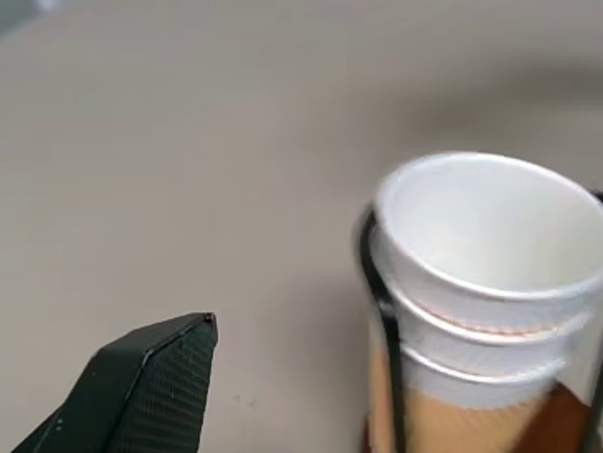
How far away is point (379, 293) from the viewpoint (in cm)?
18.9

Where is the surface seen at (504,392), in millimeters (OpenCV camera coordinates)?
(62, 51, 191)

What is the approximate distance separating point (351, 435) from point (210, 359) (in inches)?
7.85

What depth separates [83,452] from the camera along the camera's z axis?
0.207ft

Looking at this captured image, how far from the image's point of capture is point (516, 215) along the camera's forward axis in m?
0.216

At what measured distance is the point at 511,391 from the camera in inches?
7.50

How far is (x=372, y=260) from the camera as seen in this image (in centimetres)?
19.9

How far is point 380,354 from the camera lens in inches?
7.99

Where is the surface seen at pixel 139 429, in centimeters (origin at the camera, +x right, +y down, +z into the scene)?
(-1.8, 2.2, 7.1)

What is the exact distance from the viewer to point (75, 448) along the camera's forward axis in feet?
0.209

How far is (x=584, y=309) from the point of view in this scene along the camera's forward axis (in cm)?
17.7

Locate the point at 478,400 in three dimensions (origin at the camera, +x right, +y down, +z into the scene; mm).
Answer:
(54, 54, 193)

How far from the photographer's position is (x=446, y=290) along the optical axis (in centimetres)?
17.3
